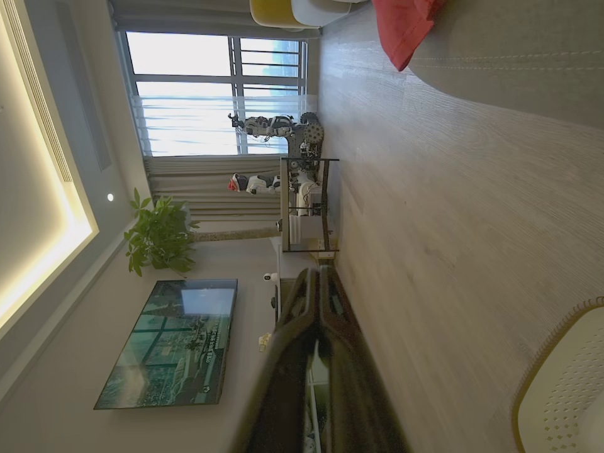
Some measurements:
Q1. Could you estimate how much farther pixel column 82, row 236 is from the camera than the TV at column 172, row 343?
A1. 0.77 meters.

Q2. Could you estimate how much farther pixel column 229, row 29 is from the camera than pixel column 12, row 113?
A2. 0.62 meters.

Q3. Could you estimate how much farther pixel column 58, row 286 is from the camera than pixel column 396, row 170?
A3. 1.51 meters.

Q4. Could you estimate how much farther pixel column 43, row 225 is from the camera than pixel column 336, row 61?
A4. 0.44 meters.

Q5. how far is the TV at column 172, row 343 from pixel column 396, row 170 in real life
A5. 2.08 meters.

